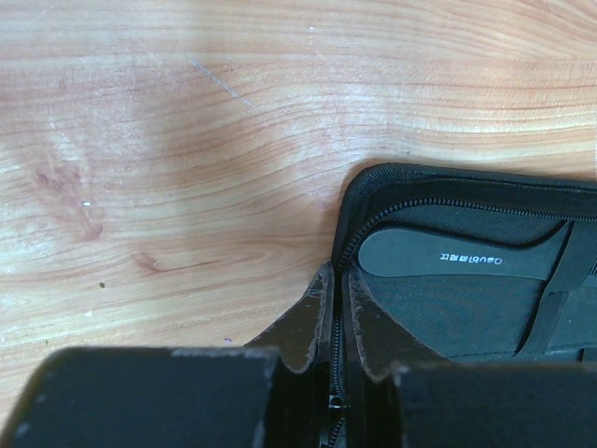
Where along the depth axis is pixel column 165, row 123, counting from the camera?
About 12.0 cm.
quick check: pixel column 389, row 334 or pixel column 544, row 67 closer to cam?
Pixel column 389, row 334.
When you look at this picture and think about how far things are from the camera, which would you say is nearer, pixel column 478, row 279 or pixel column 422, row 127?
Pixel column 422, row 127.
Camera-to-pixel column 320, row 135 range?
About 13.0 cm.
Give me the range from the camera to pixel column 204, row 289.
About 14.6 cm.
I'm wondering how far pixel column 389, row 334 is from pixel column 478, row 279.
About 9.8 cm.
